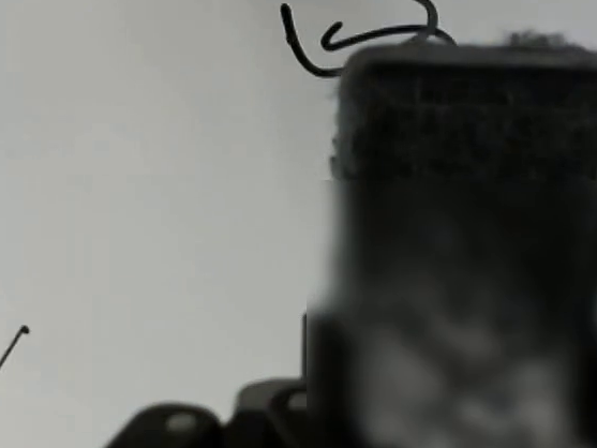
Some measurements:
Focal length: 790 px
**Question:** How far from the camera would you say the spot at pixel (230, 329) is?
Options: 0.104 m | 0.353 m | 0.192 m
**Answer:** 0.353 m

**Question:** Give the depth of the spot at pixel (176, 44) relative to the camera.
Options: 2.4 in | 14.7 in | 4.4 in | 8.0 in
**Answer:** 14.7 in

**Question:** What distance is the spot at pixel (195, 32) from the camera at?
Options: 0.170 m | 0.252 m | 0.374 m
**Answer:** 0.374 m

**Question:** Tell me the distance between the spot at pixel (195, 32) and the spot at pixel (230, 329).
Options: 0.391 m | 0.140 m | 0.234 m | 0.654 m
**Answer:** 0.140 m

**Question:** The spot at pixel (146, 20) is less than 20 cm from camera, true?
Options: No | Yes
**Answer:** No

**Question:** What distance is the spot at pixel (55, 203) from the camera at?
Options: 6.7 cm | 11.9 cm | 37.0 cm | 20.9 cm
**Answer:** 37.0 cm

